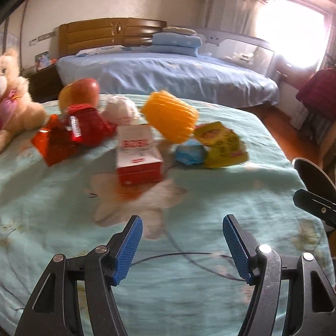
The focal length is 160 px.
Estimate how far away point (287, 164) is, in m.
0.256
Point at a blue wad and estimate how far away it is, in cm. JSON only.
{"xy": [190, 154], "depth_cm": 20.5}
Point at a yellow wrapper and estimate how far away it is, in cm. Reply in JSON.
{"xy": [222, 147], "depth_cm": 19.1}
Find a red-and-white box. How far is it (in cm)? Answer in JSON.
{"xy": [139, 155], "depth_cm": 17.2}
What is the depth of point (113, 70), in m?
0.383
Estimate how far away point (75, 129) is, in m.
0.167
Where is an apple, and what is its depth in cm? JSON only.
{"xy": [79, 91], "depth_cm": 21.2}
